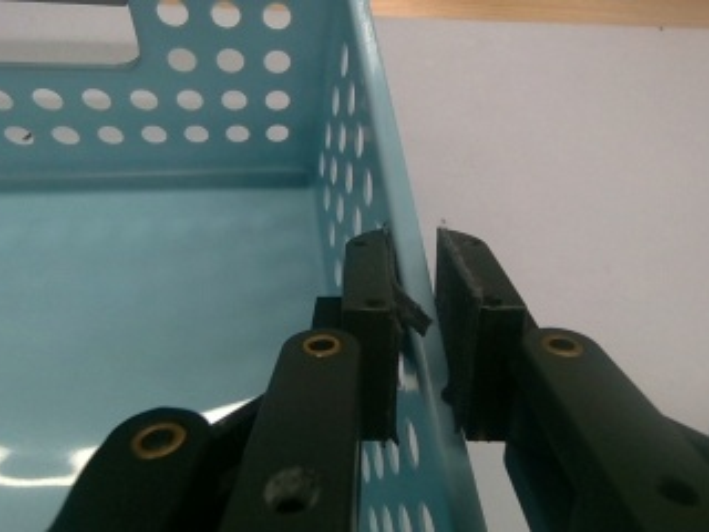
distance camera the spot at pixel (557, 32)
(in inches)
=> The spot at pixel (557, 32) sits about 10.9 in away.
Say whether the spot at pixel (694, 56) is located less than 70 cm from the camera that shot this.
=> Yes.
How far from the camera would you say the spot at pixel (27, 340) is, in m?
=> Estimated at 0.167 m.
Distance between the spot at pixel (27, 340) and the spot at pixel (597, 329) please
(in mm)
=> Best guess: 211 mm.
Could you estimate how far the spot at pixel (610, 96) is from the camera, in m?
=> 0.257 m or so.
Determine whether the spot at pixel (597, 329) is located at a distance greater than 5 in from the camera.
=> Yes.
